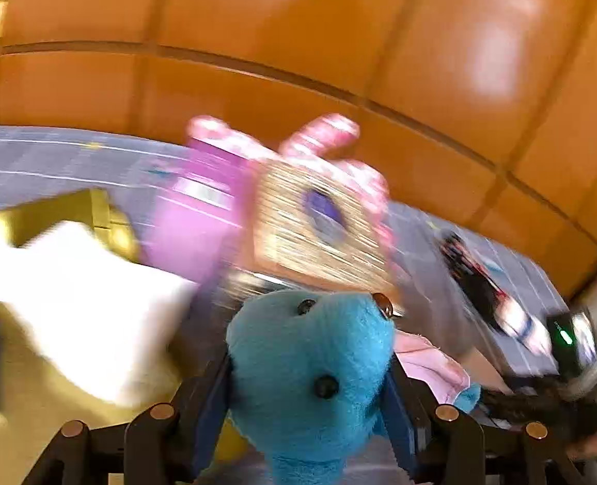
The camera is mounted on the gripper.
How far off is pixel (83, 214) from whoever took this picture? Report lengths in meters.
It's about 0.270 meters away.
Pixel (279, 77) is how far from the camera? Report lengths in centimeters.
It's 48.2 centimeters away.
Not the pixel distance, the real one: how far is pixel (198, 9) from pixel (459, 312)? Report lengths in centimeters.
roughly 62.0 centimeters
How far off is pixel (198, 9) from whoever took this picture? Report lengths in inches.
I'd say 15.5 inches.
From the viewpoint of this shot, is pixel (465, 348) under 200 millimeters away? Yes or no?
No
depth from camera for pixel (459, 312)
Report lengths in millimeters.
It's 400 millimeters away.
